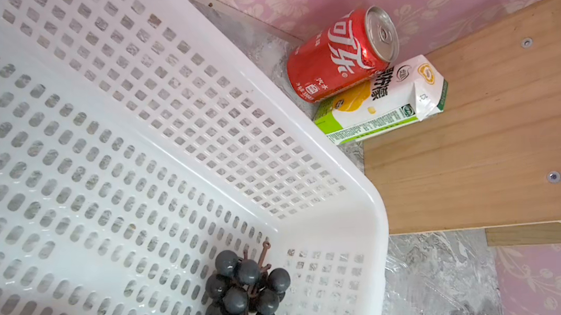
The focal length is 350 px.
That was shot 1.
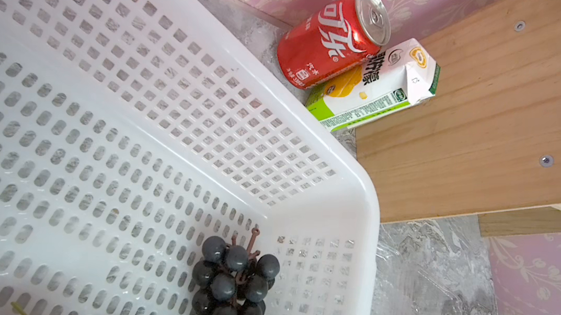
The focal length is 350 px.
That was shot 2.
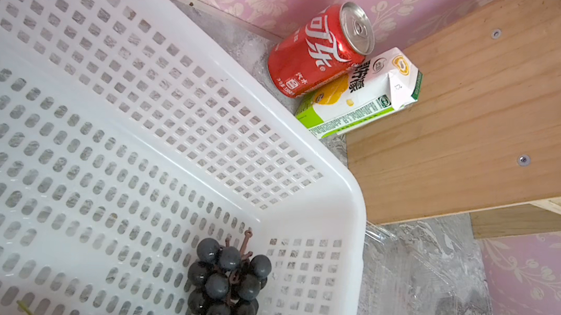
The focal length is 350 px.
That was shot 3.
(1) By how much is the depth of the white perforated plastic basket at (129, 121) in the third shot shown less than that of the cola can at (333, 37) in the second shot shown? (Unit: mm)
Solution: 56
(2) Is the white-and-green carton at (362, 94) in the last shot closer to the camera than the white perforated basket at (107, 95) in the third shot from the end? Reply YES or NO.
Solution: NO
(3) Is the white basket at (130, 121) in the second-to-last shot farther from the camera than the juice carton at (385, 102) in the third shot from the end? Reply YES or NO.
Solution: NO
